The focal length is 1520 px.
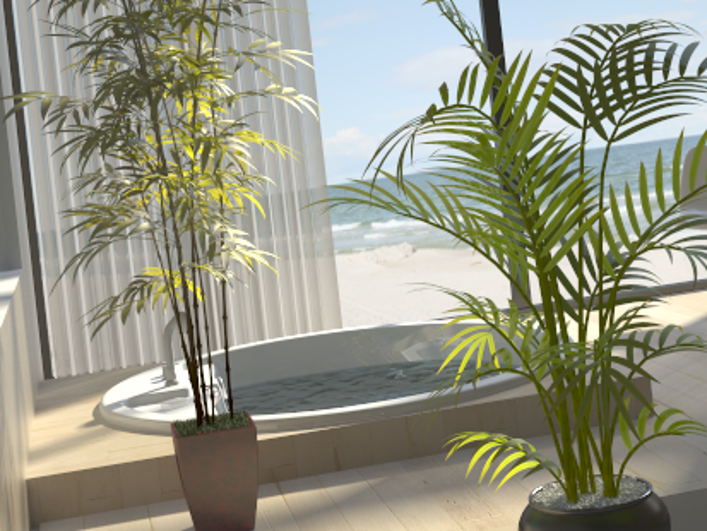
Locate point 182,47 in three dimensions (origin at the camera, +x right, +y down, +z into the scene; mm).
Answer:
(-709, -904, 6287)

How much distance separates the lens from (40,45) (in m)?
6.24

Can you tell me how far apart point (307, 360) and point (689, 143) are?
1187 centimetres

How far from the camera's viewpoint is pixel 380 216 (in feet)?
56.1

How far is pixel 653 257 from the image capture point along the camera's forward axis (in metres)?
17.2

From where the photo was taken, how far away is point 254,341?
6.51m

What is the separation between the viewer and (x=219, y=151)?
12.1ft

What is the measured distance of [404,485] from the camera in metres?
4.20

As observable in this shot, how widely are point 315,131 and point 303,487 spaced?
2.42m

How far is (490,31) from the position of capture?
21.8 feet

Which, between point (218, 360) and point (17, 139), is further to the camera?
point (17, 139)

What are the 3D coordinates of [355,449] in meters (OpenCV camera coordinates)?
(0.01, 0.52, 4.45)

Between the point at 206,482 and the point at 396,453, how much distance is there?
748 mm

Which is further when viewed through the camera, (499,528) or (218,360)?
(218,360)

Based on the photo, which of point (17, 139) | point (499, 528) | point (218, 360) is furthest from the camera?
point (17, 139)

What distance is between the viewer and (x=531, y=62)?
1699cm

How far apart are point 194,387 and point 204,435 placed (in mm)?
128

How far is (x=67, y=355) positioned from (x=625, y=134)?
3.84m

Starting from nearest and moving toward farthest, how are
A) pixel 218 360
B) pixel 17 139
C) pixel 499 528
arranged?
pixel 499 528 < pixel 218 360 < pixel 17 139

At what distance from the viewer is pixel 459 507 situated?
3.91 m

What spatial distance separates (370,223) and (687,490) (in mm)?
13349

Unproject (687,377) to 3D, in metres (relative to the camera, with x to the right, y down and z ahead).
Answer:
(1.12, 0.38, 5.09)
